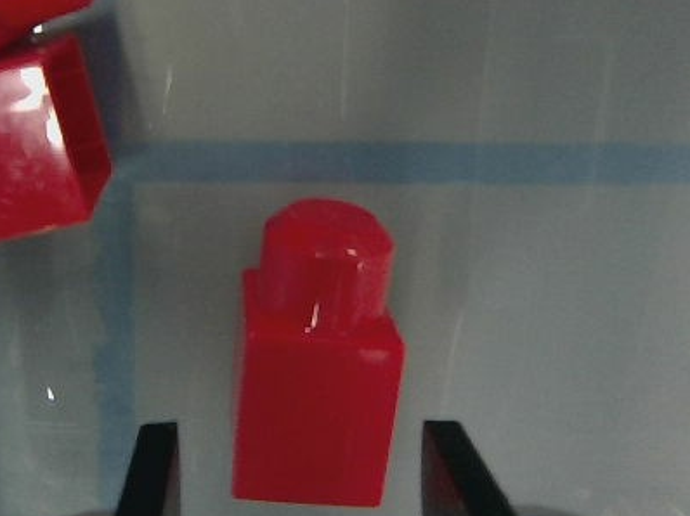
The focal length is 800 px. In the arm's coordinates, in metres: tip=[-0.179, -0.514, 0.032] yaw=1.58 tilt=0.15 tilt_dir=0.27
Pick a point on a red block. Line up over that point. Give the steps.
Red block: pixel (316, 359)
Going straight down, the gripper lands at: (299, 467)
Gap right in the picture ≈ 0.003 m
Gap up in the picture ≈ 0.027 m
Picture right, in the arm's axes = (cos(yaw), sin(yaw)) = (cos(1.58), sin(1.58)) = (-0.009, 1.000)
Picture up, in the arm's axes = (-sin(yaw), cos(yaw)) = (-1.000, -0.009)
Move = gap right * picture right + gap up * picture up = 0.003 * (-0.009, 1.000) + 0.027 * (-1.000, -0.009) = (-0.027, 0.003) m
Goal = tip + move = (-0.179, -0.514) + (-0.027, 0.003) = (-0.206, -0.511) m
Distance to move = sqrt((-0.027)^2 + 0.003^2) = 0.027 m
Lined up before the move (within 0.02 m)? 0.027 >= 0.02, so no
